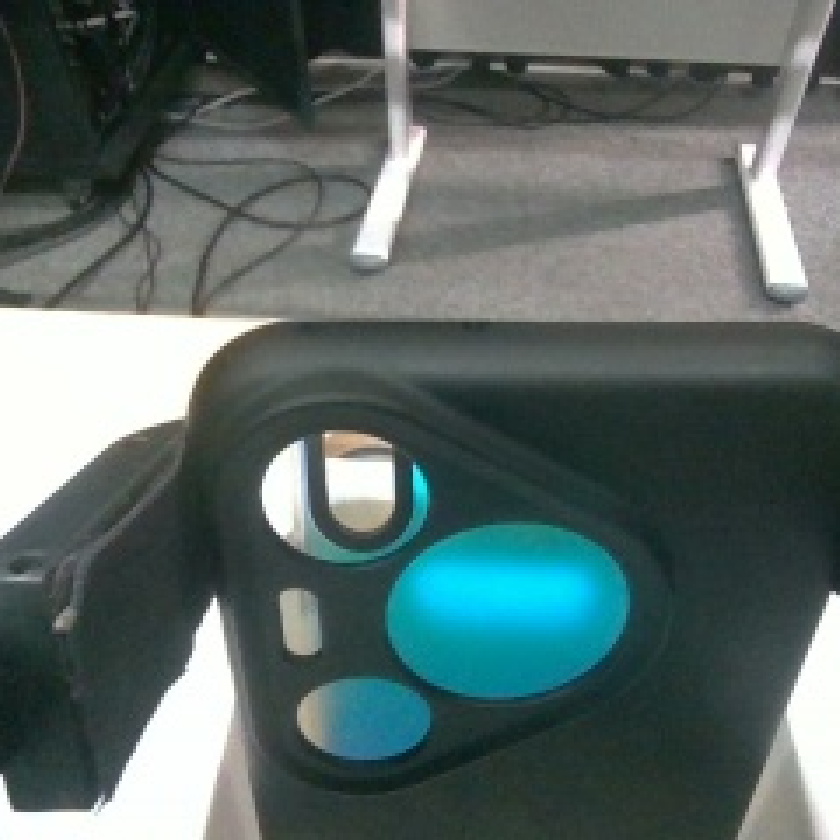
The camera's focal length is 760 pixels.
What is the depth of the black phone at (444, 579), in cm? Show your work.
Actual span ≈ 7.2 cm
Edge pixels: (215, 579), (834, 579)
Span in the image = 834 − 215 = 619 px
Depth = focal length × actual span ÷ span in the image = 760 × 7.2 ÷ 619 = 8.8 cm
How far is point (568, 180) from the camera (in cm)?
163.1
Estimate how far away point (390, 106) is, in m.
1.53
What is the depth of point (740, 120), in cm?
179.7
